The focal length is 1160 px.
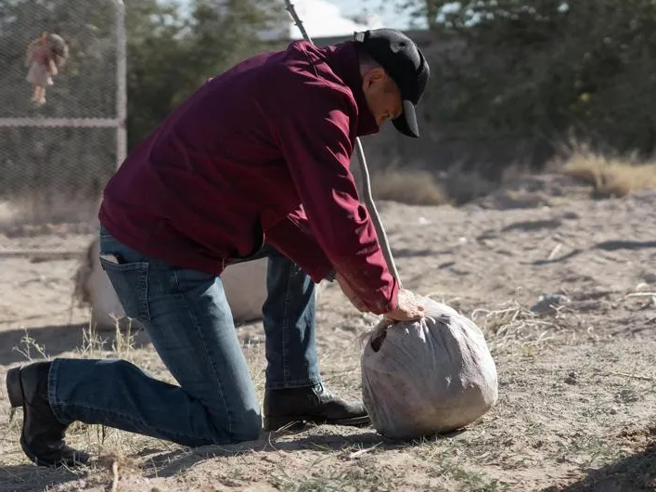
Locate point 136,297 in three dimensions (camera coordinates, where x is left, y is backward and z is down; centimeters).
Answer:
(63, -390, 17)

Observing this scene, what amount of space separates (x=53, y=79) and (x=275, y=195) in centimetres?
959

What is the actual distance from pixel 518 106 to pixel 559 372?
50.6 ft

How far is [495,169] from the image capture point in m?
20.4

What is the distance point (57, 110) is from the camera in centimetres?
1384

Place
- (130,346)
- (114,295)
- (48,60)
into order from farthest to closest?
(48,60), (114,295), (130,346)

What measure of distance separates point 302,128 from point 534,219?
914cm

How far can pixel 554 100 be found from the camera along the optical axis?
20.5m

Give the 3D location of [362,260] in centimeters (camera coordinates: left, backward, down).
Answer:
(-11, -363, 4)

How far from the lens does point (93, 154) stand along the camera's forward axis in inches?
579

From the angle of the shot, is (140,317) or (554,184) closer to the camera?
(140,317)

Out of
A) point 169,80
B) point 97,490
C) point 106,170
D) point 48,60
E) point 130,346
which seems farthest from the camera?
point 169,80

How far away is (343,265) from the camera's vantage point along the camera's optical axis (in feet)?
12.0

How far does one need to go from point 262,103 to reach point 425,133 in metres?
17.9

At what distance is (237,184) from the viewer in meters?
3.81

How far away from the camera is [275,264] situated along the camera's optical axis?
14.6 feet

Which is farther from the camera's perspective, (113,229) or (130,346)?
(130,346)

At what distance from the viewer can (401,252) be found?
1068cm

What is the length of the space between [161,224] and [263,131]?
46cm

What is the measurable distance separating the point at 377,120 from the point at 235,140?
0.48 metres

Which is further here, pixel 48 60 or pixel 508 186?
pixel 508 186

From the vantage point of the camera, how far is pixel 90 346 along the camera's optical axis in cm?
587

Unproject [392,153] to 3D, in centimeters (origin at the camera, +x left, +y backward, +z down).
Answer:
(-118, -2099, -167)
